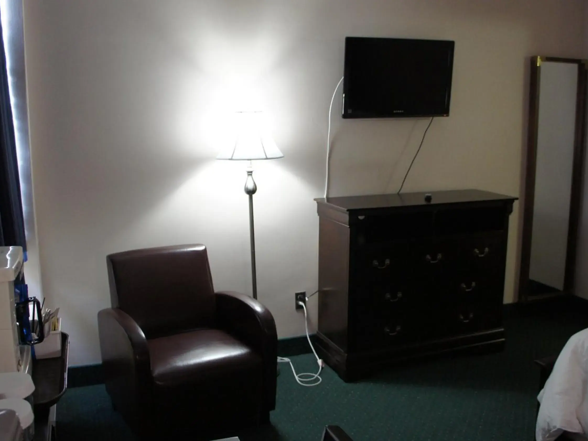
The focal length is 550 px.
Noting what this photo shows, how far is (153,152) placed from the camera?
2920 millimetres

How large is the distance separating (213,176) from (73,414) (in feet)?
4.53

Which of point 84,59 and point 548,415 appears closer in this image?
point 548,415

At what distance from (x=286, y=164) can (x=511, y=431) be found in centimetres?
178

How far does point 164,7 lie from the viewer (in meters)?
2.83

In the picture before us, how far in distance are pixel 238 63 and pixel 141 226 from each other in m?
1.03

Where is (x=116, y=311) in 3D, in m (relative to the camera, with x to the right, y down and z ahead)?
(-0.79, 0.41, 2.47)

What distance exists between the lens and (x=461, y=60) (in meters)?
3.49

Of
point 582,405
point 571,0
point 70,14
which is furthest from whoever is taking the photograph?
point 571,0

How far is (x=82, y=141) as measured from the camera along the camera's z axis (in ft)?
9.16

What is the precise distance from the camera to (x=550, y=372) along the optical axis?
223 centimetres

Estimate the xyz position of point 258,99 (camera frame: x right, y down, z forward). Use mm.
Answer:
(-199, -671, 3056)

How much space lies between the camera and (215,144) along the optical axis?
3010 mm

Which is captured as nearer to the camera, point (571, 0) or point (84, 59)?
point (84, 59)

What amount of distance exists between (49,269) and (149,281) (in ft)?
1.87

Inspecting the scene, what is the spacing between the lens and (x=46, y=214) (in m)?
2.78

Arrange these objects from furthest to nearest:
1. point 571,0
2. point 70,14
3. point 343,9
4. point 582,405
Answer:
point 571,0 → point 343,9 → point 70,14 → point 582,405

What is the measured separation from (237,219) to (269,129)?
536 millimetres

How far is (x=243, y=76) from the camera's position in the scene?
9.88 feet

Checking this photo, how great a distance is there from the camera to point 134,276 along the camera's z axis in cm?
264

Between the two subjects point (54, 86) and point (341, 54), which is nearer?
point (54, 86)

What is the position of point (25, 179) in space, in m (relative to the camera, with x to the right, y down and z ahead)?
(-1.29, -0.20, 2.67)

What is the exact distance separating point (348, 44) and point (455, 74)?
0.82 meters
